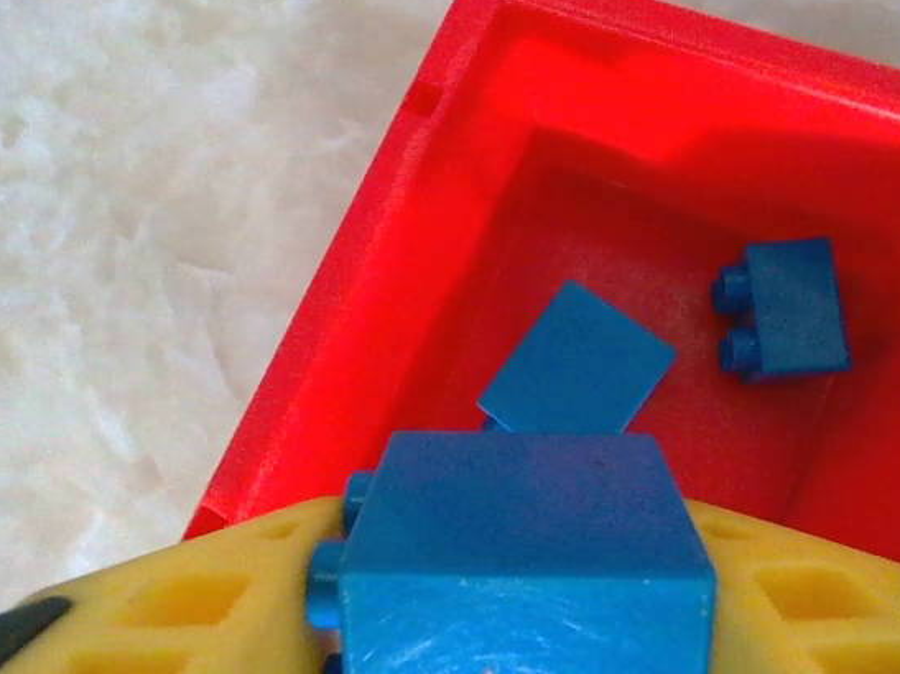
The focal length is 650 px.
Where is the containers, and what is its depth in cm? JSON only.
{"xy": [341, 298], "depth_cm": 12.0}
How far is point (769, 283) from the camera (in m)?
0.151
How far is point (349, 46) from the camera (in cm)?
22.7
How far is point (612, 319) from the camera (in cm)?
15.5
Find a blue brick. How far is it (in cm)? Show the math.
Position in the image: (522, 535)
Edges: (320, 552), (706, 552)
Size in the image = 706 - 320 = 386 px
Real size ≈ 4.3 cm
Distance from the camera = focal length × real size / size in the image = 650 × 4.3 / 386 = 7.2 cm
